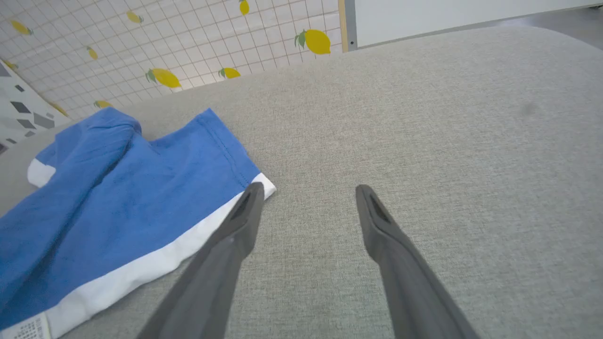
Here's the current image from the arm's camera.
**What's the camera's distance to pixel x=178, y=80? Roughly is fine. Say it as you would aloud.**
Ninety centimetres.

**Which one is more distant from the lens: pixel x=40, y=90 or pixel x=546, y=197?**
Pixel x=40, y=90.

**How far from the camera would you say pixel x=323, y=260 is? Roughly is fine. Say it as you would aloud.**
Fifteen centimetres.

**What's the as-the-crow-flies distance from pixel x=323, y=260 to pixel x=375, y=276? Roughly is fine. Say it as you would aloud.**
Three centimetres.

**How far into the scene is pixel x=290, y=50, counting from the camera? Roughly is fine. Say it as you would aloud.**
Eighty-one centimetres.

**As seen in the photo, which lies farther from the camera: pixel x=193, y=160 or pixel x=375, y=276?**
Pixel x=193, y=160.

